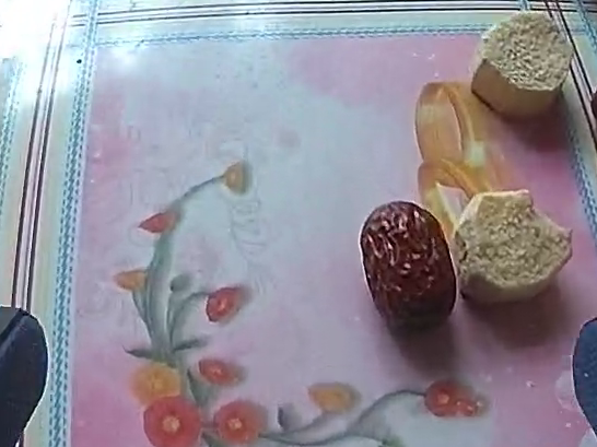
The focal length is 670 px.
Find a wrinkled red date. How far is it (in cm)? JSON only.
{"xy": [407, 266], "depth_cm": 13.6}
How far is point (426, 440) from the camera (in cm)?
13.0
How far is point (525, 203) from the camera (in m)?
0.14
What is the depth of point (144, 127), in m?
0.17
